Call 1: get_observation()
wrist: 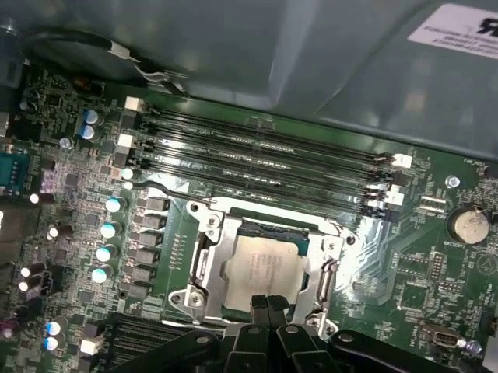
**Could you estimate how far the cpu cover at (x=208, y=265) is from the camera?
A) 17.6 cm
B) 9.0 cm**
A

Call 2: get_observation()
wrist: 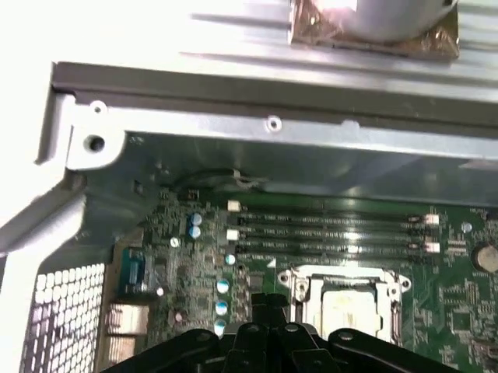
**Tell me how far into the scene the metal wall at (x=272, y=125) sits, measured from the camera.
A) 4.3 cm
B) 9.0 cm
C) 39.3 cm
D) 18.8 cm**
B

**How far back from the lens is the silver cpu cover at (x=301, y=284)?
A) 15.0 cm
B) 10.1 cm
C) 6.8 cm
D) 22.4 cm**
D

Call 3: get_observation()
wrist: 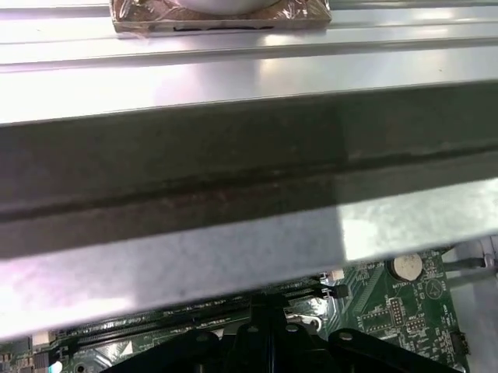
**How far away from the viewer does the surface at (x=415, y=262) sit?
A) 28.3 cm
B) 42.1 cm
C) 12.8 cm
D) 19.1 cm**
D

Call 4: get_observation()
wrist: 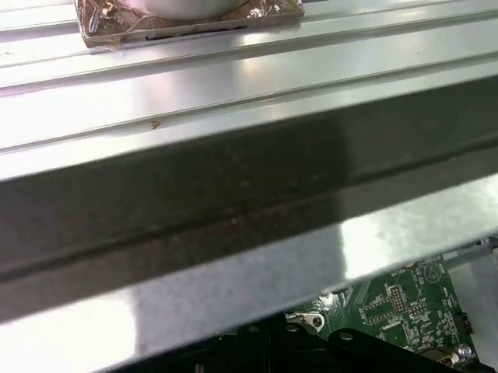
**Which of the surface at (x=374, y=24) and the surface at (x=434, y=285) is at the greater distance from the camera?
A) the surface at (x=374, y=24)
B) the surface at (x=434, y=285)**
A

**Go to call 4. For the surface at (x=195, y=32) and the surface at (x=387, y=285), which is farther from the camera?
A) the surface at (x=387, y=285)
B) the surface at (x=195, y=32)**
B

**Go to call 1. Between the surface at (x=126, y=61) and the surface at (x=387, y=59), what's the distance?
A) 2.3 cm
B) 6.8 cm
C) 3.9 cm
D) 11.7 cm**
D

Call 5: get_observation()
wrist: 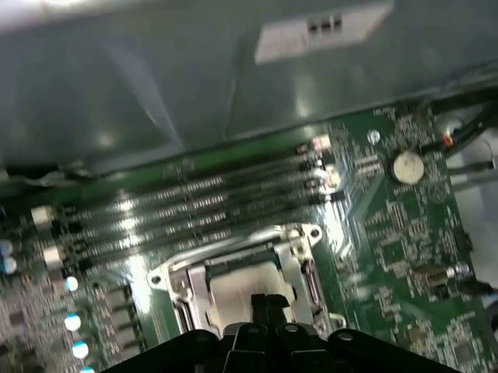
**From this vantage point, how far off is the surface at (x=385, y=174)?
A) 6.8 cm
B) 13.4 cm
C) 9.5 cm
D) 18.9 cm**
D

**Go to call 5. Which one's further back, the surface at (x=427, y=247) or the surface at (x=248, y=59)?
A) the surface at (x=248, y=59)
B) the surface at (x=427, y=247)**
B

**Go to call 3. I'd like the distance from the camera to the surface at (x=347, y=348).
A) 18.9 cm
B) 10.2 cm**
B

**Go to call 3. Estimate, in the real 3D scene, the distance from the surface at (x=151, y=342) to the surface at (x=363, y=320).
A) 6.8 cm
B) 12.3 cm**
B

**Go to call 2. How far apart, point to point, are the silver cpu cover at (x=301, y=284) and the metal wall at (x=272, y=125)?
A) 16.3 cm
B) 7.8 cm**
A

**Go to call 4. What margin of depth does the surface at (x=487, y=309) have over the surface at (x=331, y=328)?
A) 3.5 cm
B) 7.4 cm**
A

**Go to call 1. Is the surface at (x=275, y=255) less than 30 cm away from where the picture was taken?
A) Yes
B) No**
A

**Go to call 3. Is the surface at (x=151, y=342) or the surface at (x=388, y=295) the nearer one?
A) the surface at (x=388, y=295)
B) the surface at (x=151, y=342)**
B

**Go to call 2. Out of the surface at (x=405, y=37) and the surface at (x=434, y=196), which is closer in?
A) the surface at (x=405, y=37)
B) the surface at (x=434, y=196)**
B

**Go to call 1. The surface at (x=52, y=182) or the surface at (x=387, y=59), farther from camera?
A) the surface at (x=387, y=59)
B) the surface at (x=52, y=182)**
B

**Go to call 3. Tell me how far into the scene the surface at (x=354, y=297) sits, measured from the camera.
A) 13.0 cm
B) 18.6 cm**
B

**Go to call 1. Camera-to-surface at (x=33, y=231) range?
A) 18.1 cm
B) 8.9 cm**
A

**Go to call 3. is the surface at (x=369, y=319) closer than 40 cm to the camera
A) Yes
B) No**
A

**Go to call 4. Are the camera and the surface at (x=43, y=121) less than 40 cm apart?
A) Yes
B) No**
A

